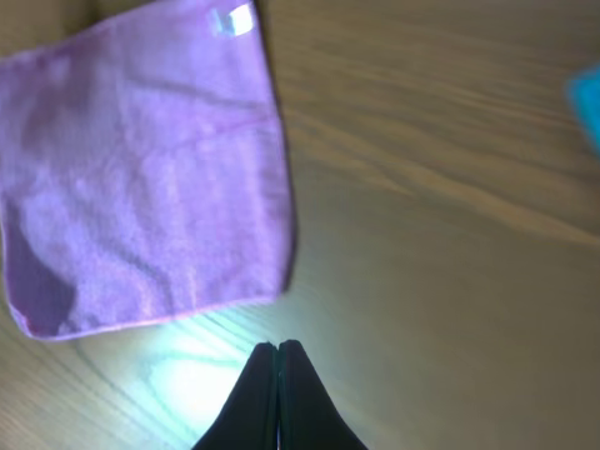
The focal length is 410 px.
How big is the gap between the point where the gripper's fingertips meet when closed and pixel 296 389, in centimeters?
2.7

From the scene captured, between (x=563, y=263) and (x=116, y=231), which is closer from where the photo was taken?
(x=563, y=263)

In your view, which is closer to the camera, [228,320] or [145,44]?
[228,320]

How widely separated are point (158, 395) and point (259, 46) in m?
0.318

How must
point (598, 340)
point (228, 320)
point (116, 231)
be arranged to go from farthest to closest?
point (116, 231) → point (228, 320) → point (598, 340)

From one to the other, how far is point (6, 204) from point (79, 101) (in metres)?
0.134

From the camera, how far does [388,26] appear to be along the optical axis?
0.326m

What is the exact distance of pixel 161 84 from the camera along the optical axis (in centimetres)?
36.9

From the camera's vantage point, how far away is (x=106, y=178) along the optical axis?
376 mm

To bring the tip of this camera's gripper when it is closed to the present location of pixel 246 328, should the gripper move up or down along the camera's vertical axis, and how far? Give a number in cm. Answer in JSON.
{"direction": "down", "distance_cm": 5.1}

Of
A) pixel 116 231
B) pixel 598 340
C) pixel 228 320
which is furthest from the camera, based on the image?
pixel 116 231

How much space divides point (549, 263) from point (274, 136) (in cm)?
22.3

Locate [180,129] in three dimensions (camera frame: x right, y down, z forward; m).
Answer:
(-0.109, -0.087, 0.362)

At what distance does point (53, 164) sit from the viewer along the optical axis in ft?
1.287

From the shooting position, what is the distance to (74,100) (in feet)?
1.284

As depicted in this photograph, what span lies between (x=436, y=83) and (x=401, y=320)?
18.2 cm

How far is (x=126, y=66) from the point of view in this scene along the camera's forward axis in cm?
37.9

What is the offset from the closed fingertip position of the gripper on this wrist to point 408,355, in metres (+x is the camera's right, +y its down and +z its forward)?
(0.086, 0.062, 0.211)

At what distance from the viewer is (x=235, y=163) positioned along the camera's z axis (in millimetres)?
346

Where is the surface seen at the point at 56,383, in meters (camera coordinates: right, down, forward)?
(-0.235, 0.153, 0.375)

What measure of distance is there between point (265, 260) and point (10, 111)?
0.328 meters

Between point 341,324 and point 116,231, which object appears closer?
point 341,324

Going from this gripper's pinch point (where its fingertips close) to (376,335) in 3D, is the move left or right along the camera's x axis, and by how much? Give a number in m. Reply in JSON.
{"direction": "right", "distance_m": 0.064}

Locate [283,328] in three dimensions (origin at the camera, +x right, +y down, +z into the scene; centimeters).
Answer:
(-1.4, 8.3, 32.8)

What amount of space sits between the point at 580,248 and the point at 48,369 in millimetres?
463

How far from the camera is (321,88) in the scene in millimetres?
335

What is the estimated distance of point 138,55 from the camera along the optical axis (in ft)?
1.239
